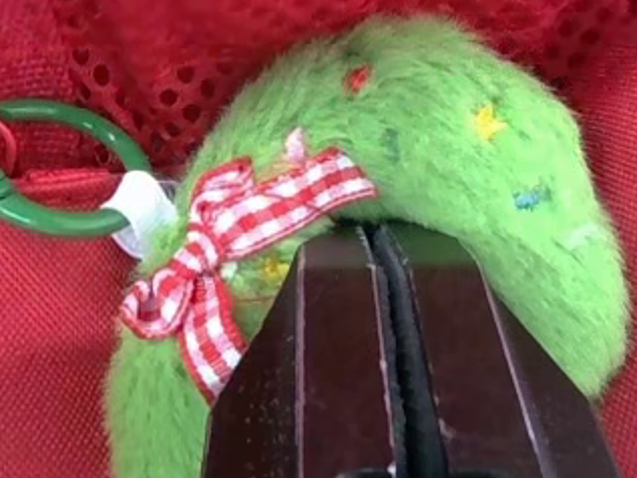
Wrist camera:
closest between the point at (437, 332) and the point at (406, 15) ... the point at (437, 332)
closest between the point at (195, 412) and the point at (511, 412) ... the point at (511, 412)
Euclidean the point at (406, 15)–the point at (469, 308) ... 4.4 centimetres
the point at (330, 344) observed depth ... 6.8 centimetres
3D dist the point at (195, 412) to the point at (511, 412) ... 3.6 centimetres
